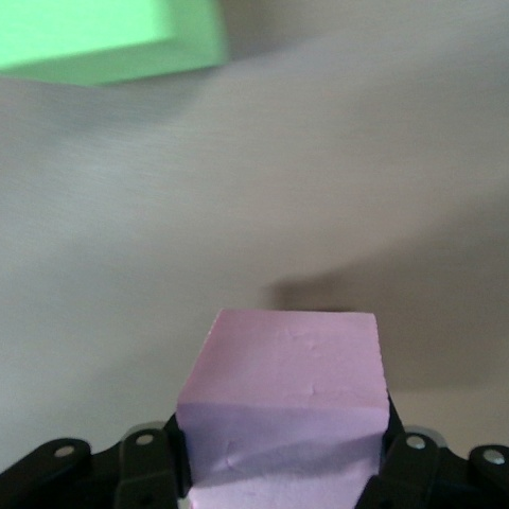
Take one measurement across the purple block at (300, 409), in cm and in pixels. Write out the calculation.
Real size ~ 6.0 cm
Endpoints: (177, 409), (388, 409)
Apparent size = 388 - 177 = 211 px
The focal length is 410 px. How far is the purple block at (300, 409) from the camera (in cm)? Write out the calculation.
Distance = focal length * real size / apparent size = 410 * 6.0 / 211 = 11.7 cm
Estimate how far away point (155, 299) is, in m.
0.203
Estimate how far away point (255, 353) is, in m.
0.134
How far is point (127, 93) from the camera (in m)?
0.173
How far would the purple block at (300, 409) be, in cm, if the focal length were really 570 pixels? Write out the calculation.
Distance = focal length * real size / apparent size = 570 * 6.0 / 211 = 16.2 cm
